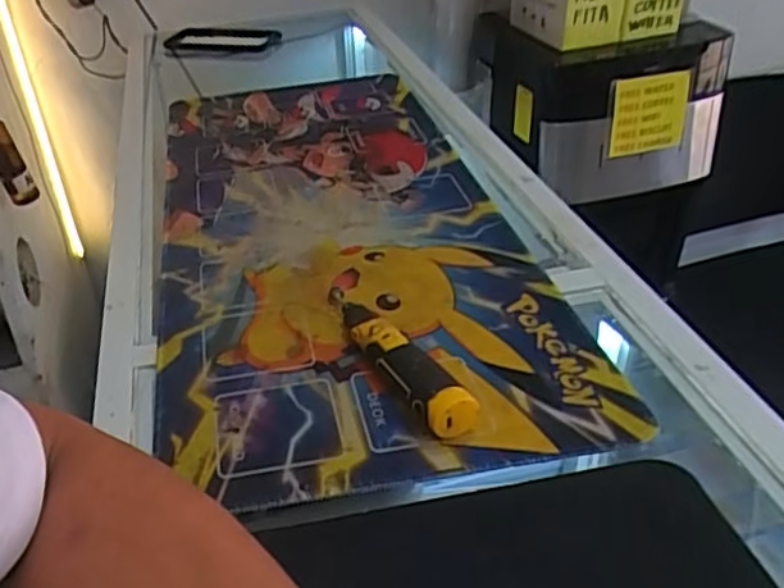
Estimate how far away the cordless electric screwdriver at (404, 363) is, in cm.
50.2
